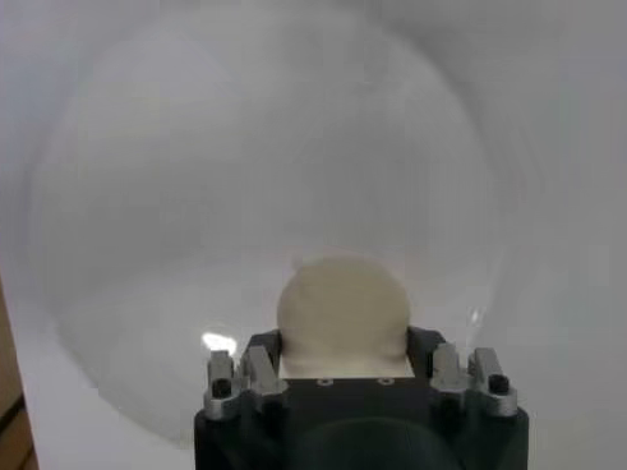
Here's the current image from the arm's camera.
Operator: Estimate the distance between the camera and the bun at (342, 316). Reply in plain English.
Robot: The distance from the camera to the bun at (342, 316) comes out to 22.2 centimeters.
Operator: Distance of point (362, 115) from the lens? Reply in plain English.
Robot: Point (362, 115) appears at a camera distance of 29.9 centimeters.
Operator: Which is farther from the spot the photo was taken from, point (623, 333) or point (36, 272)? Reply in plain English.
Robot: Given point (623, 333) and point (36, 272), the farther one from the lens is point (623, 333).
Operator: Guess how far point (291, 125) is from the lens. Reply in plain English.
Robot: The camera is separated from point (291, 125) by 29.7 centimeters.
Operator: Guess how far point (585, 155) is from the lens. Reply in plain English.
Robot: From the viewpoint of this photo, point (585, 155) is 33.1 centimeters away.
Operator: please estimate depth for point (224, 339)
Reply in plain English.
Robot: Seen from the camera, point (224, 339) lies at a depth of 30.5 centimeters.
Operator: Give an estimate of the distance between point (362, 115) and the bun at (342, 316). Reply in plain English.
Robot: The real-world distance between point (362, 115) and the bun at (342, 316) is approximately 15.0 centimeters.
